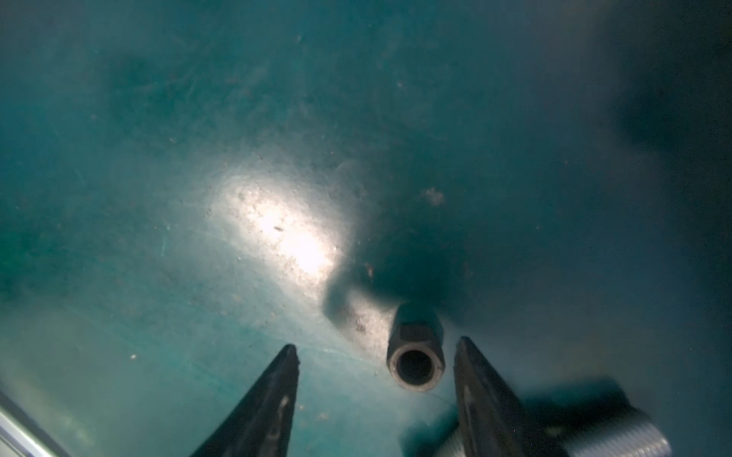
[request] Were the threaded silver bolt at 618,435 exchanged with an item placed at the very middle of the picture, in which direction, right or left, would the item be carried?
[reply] right
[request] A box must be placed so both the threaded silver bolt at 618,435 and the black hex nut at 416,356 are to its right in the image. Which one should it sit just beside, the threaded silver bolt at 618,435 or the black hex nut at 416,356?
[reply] the black hex nut
